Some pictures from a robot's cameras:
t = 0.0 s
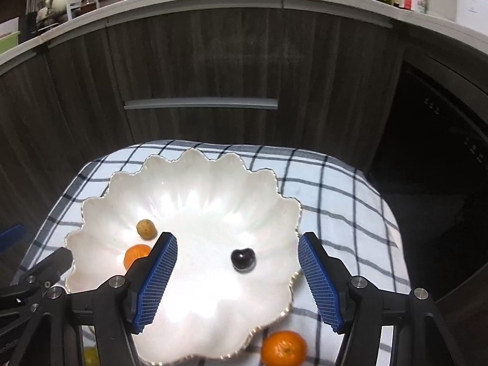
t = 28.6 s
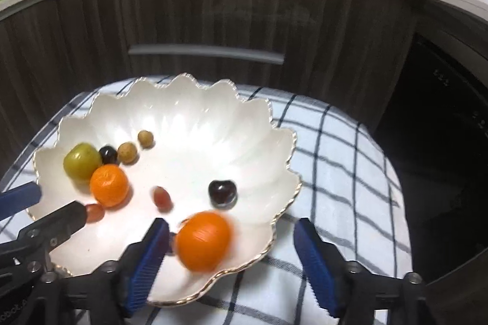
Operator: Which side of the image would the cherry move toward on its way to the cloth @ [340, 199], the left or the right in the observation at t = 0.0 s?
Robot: right
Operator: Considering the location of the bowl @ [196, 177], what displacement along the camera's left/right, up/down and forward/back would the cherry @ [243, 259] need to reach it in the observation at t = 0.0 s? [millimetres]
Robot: left by 67; up by 92; forward by 89
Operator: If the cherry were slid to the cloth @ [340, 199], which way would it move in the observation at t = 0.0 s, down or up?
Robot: up
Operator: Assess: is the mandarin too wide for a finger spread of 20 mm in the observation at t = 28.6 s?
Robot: yep
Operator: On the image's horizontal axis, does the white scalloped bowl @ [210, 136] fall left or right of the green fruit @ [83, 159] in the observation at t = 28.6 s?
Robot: right
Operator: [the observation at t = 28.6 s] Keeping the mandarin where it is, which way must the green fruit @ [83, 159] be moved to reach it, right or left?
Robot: right
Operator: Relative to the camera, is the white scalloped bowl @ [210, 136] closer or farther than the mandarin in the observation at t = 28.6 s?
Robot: farther
